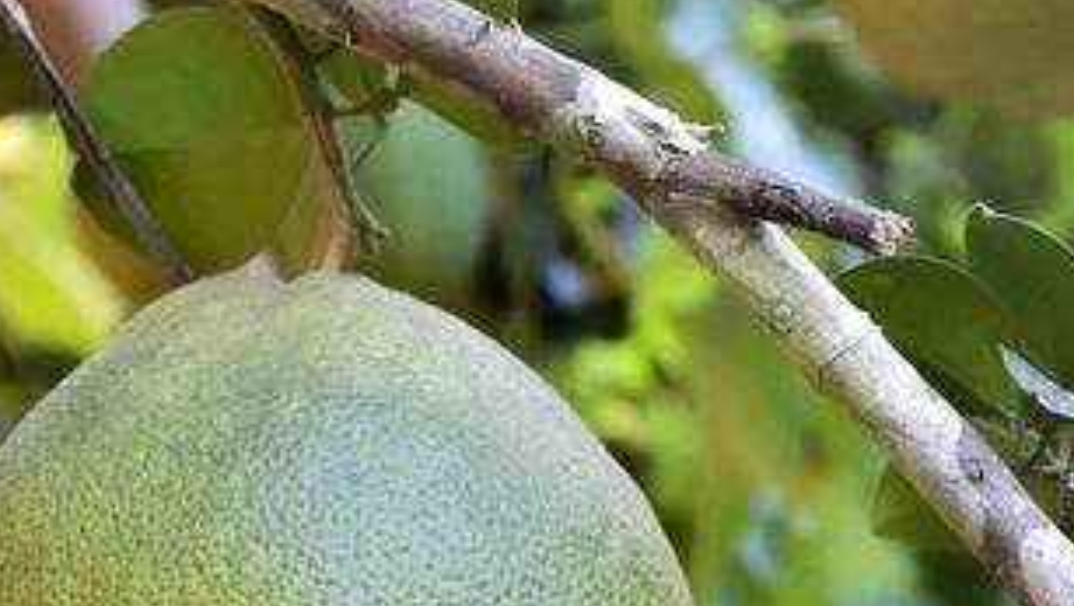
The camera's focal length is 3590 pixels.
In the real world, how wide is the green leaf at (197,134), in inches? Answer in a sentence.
The green leaf at (197,134) measures 1.8 in across.
